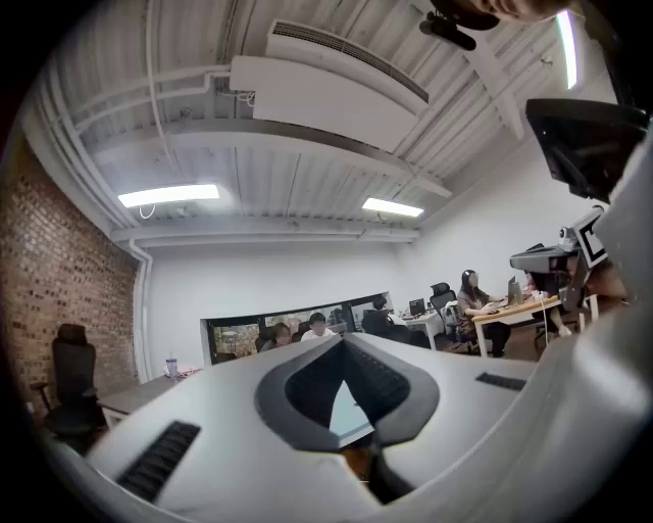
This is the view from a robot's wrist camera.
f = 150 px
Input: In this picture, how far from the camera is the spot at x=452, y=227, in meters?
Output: 2.427m
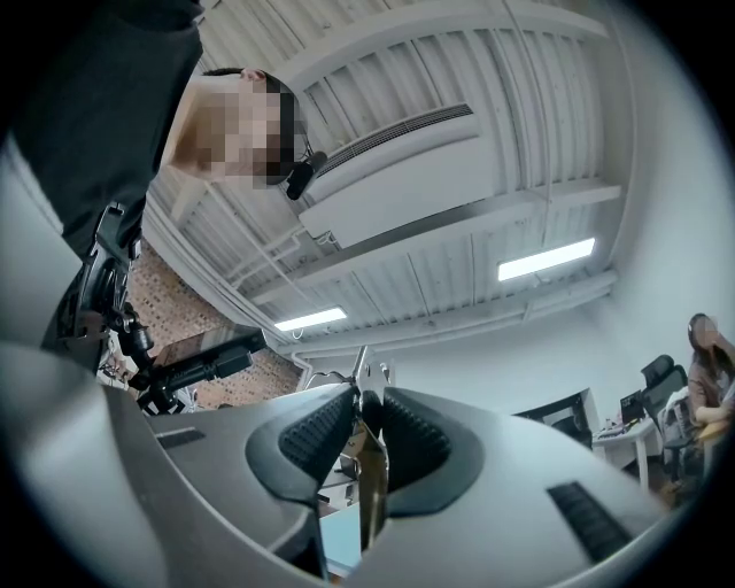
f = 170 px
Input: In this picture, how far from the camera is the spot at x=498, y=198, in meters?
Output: 1.224m
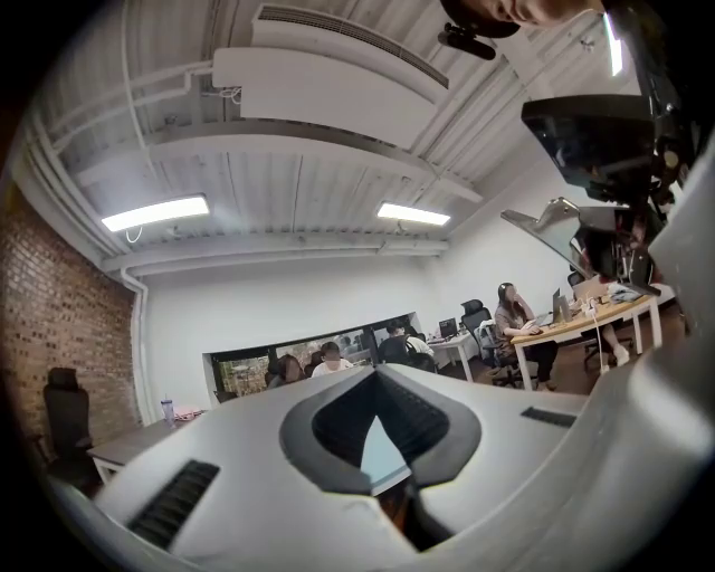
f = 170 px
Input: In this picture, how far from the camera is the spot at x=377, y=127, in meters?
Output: 1.017m
